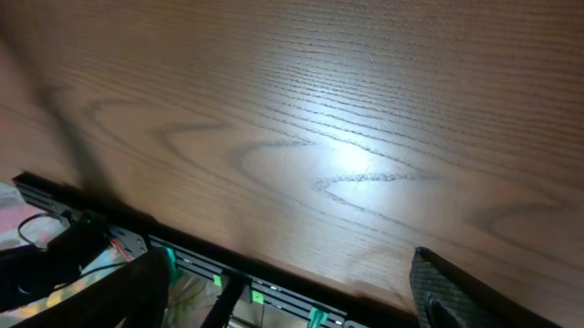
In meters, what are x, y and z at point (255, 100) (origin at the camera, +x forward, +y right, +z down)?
(0.269, -0.031, -0.056)

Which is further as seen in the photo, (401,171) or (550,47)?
(401,171)

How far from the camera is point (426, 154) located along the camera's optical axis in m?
0.237

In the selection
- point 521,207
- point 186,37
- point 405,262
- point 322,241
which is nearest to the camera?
point 521,207

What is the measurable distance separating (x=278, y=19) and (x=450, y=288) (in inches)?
8.32

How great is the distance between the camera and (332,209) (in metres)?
0.303

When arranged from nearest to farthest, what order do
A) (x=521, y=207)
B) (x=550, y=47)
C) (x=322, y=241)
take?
(x=550, y=47) < (x=521, y=207) < (x=322, y=241)

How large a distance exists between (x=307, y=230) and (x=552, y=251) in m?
0.216

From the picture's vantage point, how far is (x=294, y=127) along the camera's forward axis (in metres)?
0.269

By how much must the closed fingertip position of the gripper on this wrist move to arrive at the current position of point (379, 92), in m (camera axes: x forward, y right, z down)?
(0.130, 0.069, -0.088)

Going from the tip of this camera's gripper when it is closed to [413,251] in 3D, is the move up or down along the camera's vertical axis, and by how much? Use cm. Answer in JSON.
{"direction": "down", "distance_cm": 5.3}

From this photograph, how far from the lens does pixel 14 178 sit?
20.62 inches

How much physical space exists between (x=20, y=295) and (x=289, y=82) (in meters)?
0.397

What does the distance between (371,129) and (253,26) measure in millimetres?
126

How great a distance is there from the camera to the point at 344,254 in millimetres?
332

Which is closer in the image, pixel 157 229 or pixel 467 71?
pixel 467 71

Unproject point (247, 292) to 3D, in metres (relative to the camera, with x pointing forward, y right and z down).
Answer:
(0.407, -0.057, 0.180)

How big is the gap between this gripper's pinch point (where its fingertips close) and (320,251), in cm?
26.0

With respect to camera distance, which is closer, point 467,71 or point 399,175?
point 467,71

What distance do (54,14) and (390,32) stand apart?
334 mm

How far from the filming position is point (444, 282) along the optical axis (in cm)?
7.5

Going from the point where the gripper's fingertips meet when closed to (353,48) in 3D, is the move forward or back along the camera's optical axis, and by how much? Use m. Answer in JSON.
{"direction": "forward", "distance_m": 0.120}

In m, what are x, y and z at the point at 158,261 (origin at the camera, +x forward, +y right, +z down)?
(0.087, -0.039, 0.029)

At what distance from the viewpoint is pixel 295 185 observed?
305mm

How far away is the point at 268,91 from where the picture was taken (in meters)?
0.259

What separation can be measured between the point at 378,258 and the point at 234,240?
188 millimetres

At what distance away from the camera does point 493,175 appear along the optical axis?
0.226 metres
